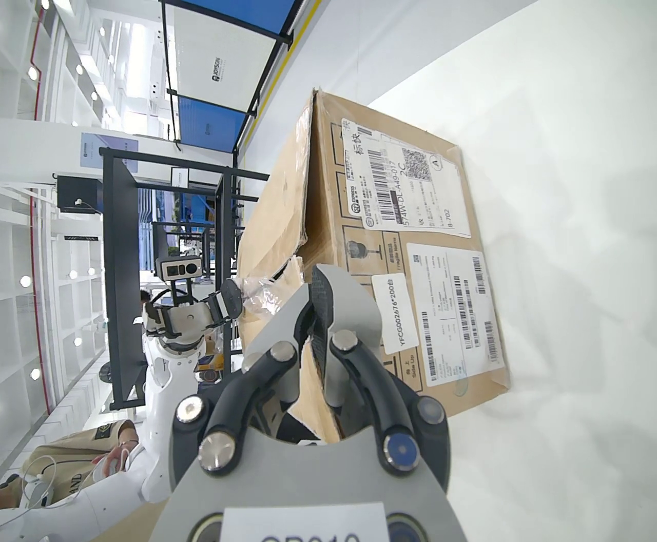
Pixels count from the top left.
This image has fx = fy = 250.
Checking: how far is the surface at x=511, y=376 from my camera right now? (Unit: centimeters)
20.7 cm.
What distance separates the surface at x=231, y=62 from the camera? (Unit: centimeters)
239.3 cm.
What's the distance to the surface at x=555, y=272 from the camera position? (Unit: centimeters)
17.9 cm.
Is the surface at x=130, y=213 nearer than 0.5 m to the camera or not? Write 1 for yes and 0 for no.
0
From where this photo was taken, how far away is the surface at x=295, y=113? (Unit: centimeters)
206.9 cm.
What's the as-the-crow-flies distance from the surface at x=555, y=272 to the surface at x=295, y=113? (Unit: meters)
2.390 m.
